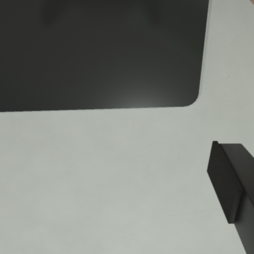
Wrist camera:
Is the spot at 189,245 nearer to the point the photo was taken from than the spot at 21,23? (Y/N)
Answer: N
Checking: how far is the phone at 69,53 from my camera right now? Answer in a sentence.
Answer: The phone at 69,53 appears at a camera distance of 16.5 centimetres.
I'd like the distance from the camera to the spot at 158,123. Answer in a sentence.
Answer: In camera coordinates, the spot at 158,123 has a depth of 19.8 centimetres.
